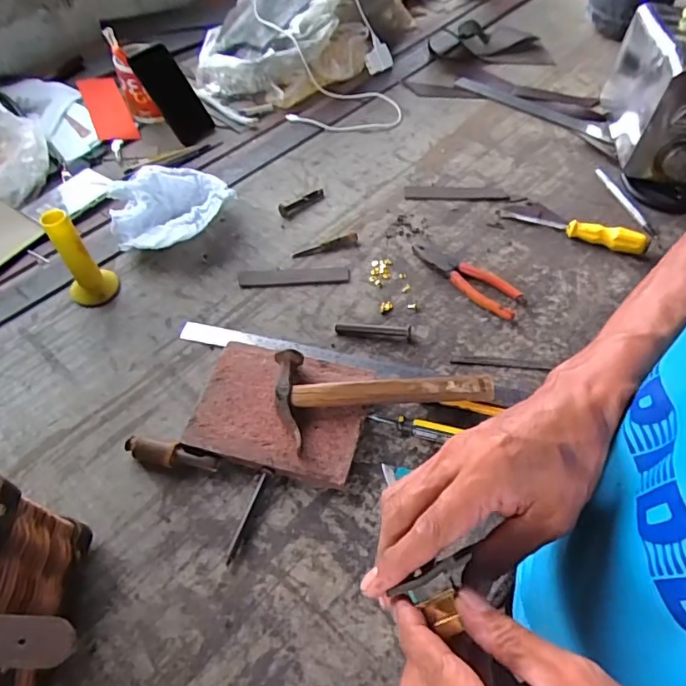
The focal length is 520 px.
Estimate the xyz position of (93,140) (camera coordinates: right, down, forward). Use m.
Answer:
(-0.439, -0.357, 0.920)

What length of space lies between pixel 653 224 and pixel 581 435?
647mm

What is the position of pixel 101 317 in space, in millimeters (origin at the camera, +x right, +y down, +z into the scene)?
(-322, -34, 697)

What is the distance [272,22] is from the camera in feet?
3.247

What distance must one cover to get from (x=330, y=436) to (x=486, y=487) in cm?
31.7

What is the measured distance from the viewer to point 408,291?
2.305 ft

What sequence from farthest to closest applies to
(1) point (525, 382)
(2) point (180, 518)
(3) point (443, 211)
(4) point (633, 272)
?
(3) point (443, 211), (4) point (633, 272), (1) point (525, 382), (2) point (180, 518)

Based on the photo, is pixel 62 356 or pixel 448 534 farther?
pixel 62 356

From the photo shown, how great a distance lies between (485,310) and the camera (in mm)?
675

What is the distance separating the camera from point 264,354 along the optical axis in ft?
2.032

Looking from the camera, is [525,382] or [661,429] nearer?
[661,429]

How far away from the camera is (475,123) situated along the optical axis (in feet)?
3.083

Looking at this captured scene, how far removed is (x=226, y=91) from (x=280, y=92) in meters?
0.109

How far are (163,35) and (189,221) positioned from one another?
0.770 metres

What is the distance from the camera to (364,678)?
0.442 m

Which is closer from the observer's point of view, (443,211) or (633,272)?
(633,272)

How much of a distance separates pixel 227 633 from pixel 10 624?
8.18 inches

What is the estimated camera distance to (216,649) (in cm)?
45.7

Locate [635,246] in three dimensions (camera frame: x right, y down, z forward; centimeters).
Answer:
(40.4, -13.3, 72.1)

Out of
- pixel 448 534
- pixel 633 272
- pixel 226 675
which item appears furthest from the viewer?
pixel 633 272

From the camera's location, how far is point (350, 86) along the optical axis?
1011 mm

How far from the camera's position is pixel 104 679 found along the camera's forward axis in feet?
1.459

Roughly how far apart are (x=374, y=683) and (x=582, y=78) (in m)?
1.098
